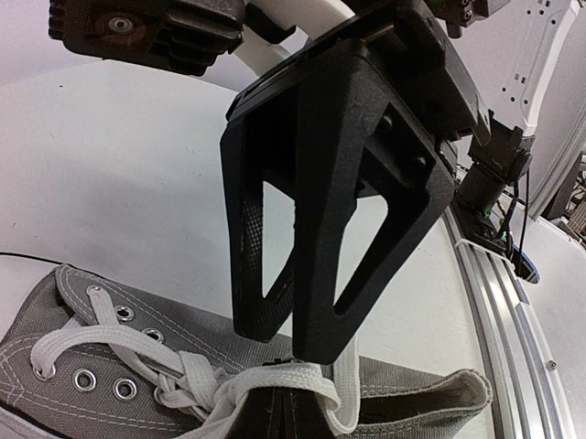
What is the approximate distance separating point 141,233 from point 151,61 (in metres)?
0.151

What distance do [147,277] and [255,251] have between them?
11.2cm

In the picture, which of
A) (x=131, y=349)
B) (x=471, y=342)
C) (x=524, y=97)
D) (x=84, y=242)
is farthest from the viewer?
(x=524, y=97)

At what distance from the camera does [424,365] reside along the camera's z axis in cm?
18.8

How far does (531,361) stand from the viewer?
198 millimetres

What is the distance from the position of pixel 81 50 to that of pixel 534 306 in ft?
1.416

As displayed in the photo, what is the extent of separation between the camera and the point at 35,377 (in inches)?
2.98

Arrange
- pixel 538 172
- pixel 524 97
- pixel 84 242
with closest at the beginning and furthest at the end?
pixel 84 242, pixel 524 97, pixel 538 172

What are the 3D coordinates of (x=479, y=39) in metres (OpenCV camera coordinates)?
(0.356, -0.319, 0.433)

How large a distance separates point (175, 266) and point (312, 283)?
0.145 metres

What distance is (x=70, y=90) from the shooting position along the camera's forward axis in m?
0.373

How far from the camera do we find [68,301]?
0.102 metres

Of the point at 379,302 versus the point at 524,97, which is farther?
the point at 524,97

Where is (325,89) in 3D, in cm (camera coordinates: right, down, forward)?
(1.1, -3.3, 7.7)

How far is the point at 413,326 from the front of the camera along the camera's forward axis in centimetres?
21.8

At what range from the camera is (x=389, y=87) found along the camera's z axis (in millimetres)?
79

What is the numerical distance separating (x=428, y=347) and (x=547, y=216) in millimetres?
922

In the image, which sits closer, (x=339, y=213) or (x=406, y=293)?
(x=339, y=213)

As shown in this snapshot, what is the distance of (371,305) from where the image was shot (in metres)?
0.089

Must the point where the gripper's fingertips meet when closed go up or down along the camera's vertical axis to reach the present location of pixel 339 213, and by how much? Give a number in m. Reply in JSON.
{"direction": "up", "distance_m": 0.052}

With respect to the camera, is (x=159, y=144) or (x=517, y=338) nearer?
(x=517, y=338)

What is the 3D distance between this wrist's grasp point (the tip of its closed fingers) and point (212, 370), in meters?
0.025

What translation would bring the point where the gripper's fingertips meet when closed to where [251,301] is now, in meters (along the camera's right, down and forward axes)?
(-0.012, -0.023, 0.007)

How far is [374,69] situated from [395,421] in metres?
0.123

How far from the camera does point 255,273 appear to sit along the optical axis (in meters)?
0.103

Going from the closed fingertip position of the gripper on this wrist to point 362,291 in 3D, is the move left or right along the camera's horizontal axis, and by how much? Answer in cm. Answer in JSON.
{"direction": "right", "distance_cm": 2.2}

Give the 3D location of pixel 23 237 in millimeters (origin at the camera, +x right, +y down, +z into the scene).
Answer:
(-181, 16, 163)
